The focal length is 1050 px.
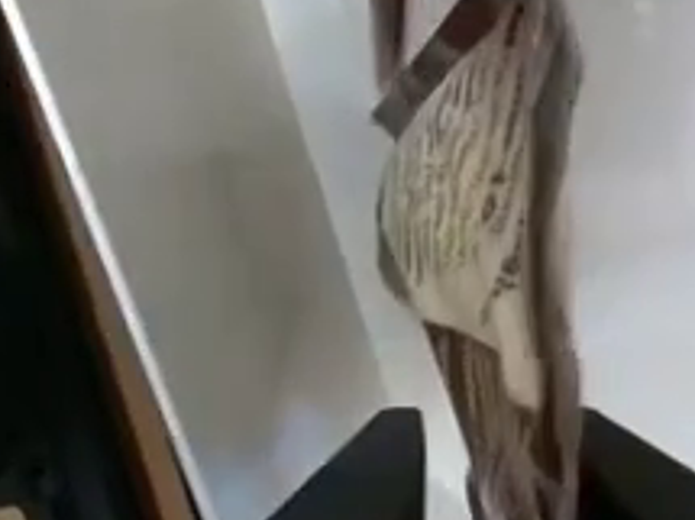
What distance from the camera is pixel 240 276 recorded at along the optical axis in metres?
0.158

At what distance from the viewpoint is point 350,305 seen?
0.205m

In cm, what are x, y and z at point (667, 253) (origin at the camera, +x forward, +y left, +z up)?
(19.3, -5.9, 0.1)

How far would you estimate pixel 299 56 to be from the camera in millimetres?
195

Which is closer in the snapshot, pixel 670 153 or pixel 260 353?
pixel 260 353

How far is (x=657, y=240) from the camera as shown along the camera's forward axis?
192 mm

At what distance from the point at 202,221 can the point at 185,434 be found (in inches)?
1.31

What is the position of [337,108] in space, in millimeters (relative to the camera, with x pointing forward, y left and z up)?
(197, 2, 28)

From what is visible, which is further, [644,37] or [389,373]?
[389,373]

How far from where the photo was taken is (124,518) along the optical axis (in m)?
0.214

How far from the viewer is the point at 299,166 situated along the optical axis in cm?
19.4

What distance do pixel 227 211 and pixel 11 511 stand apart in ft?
0.344

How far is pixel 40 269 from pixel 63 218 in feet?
0.050

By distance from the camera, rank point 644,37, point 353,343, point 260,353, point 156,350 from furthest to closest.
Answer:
point 353,343, point 644,37, point 260,353, point 156,350

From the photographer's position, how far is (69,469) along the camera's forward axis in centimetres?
21.1

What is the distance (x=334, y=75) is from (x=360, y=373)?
0.188 ft

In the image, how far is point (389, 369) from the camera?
210 mm

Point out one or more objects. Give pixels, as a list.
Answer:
- reddish-brown crinkly packet (489, 334)
